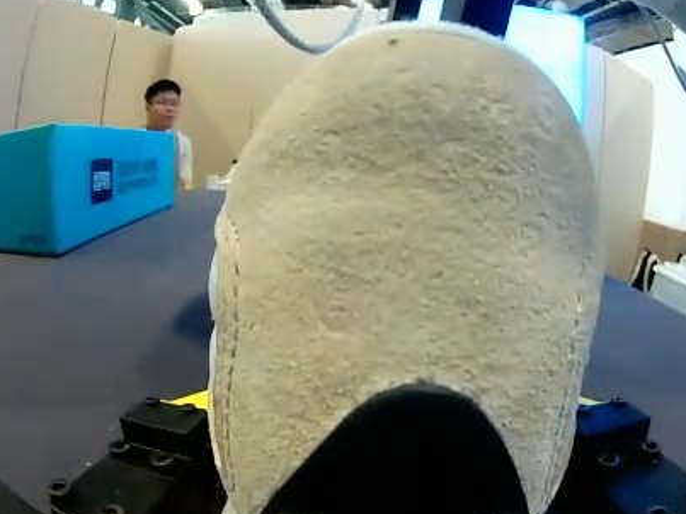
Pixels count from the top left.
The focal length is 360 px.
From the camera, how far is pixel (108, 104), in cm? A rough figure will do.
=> 200 cm
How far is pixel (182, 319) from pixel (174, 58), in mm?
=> 2878 mm
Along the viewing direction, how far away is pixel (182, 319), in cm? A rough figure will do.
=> 22 cm
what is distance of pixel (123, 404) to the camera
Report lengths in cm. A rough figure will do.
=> 13 cm
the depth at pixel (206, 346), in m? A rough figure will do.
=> 0.19 m
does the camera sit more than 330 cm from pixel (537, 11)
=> no
